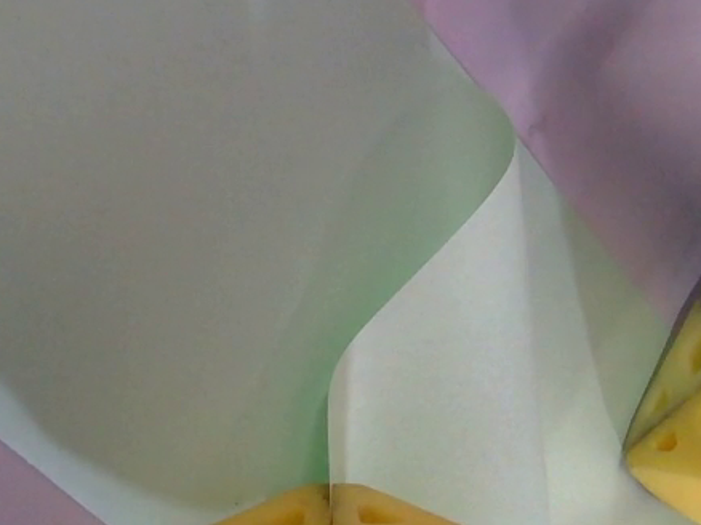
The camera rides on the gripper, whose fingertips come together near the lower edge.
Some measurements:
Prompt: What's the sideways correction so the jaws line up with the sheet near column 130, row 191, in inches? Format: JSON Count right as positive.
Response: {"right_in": -1.2}

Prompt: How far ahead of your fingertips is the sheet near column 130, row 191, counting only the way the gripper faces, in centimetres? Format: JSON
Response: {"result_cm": 2.3}

